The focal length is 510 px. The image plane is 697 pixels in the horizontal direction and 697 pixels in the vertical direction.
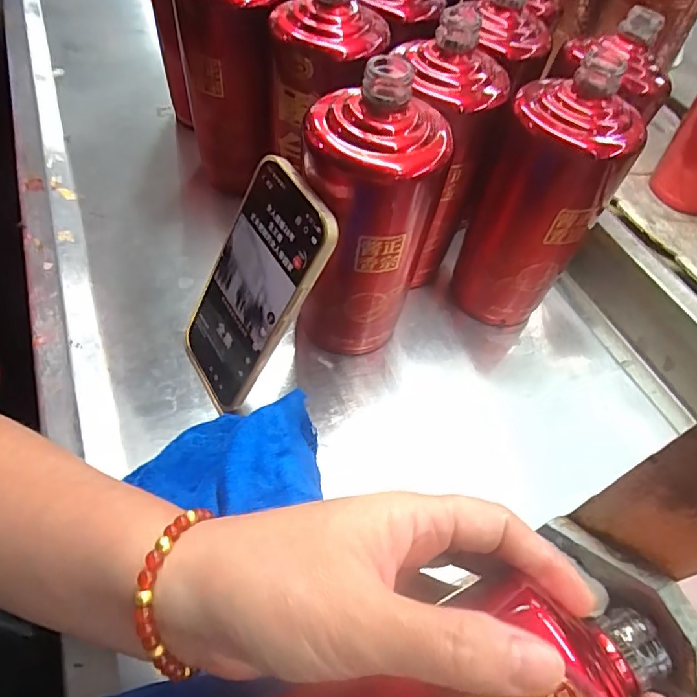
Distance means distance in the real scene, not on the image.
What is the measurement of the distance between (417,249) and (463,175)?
7.0 centimetres

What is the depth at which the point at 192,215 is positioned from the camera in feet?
1.53

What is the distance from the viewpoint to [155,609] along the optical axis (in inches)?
6.93

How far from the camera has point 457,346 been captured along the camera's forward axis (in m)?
0.41

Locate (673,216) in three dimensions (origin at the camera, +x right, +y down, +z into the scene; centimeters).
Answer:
(30.3, -12.3, 46.7)

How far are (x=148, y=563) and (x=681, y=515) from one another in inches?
7.37

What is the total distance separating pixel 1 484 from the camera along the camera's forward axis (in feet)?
0.73

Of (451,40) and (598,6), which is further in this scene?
(598,6)

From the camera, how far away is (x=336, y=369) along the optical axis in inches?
15.12

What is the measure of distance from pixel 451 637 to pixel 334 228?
194 mm

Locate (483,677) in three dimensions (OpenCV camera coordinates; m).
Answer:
(0.040, 0.096, 0.149)

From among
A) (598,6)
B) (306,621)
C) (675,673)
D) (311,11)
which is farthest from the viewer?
(598,6)

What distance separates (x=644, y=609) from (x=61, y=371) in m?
0.36

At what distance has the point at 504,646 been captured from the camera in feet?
0.50

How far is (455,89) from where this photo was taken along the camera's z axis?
0.30 meters

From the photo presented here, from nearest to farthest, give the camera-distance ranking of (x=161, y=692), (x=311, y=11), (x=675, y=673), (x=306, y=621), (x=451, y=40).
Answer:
(x=306, y=621)
(x=675, y=673)
(x=161, y=692)
(x=451, y=40)
(x=311, y=11)

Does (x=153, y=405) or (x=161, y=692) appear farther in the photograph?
(x=153, y=405)

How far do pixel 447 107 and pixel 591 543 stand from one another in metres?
0.24

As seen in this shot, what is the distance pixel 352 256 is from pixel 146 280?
0.20m

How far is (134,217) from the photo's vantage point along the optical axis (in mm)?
447

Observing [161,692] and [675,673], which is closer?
[675,673]

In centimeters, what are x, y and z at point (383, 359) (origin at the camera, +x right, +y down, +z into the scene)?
(2.8, 0.9, 39.3)

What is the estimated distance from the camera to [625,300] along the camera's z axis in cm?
47.8
